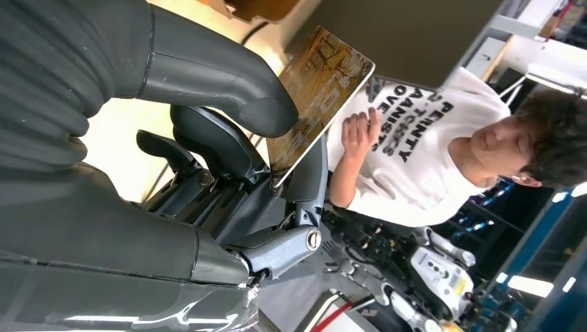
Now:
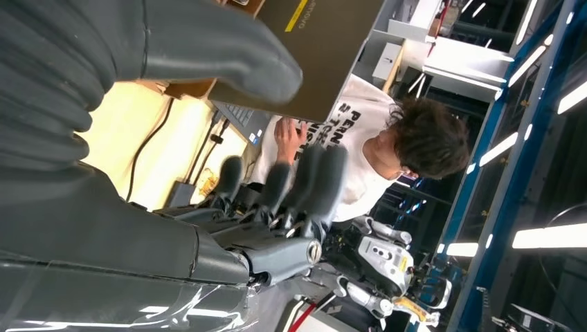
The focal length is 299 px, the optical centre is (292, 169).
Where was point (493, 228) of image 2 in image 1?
[578, 271]
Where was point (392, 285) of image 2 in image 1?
[442, 306]
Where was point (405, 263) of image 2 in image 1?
[463, 287]
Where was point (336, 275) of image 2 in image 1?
[381, 281]
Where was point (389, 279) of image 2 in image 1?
[440, 300]
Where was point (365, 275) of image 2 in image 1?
[413, 288]
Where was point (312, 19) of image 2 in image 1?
out of view
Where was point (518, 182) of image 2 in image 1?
out of view
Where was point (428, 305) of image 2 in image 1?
out of view
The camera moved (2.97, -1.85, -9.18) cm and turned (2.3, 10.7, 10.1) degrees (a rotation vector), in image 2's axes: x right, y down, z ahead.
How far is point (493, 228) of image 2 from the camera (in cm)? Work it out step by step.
Same point in image 1: (578, 271)
Lens distortion: small
With the camera's turn undone = (578, 271) rotated by (-2.3, -10.7, -10.1) degrees = (501, 228)
Disparity in x = 501 - 493 = 8 px, too small to triangulate
Depth ≈ 366.7 cm
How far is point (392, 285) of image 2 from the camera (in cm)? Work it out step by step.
Same point in image 1: (442, 306)
Lens distortion: small
With the camera's turn undone = (442, 306) rotated by (-2.3, -10.7, -10.1) degrees = (400, 287)
Disparity in x = 400 - 392 = 8 px, too small to triangulate
Depth ≈ 188.7 cm
